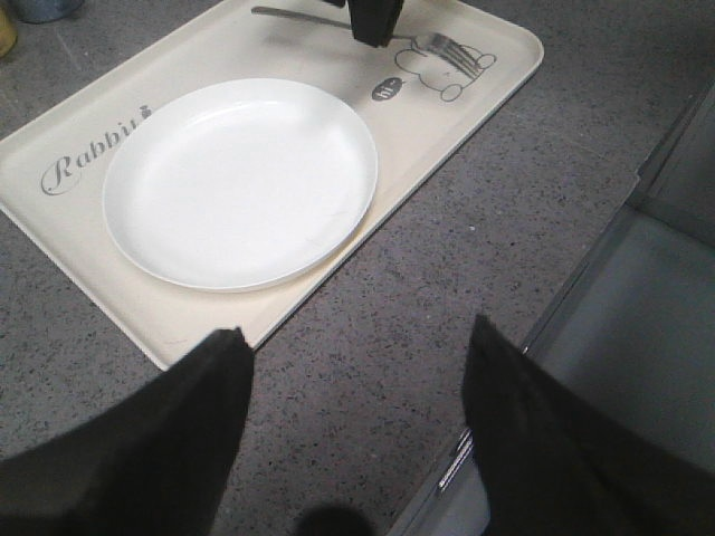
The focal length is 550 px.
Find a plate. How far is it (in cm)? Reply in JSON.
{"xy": [247, 179], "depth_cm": 38.8}
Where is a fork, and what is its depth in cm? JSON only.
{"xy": [436, 44], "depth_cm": 45.9}
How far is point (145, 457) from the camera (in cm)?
7.4
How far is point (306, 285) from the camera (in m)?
0.336
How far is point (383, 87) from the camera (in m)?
0.434
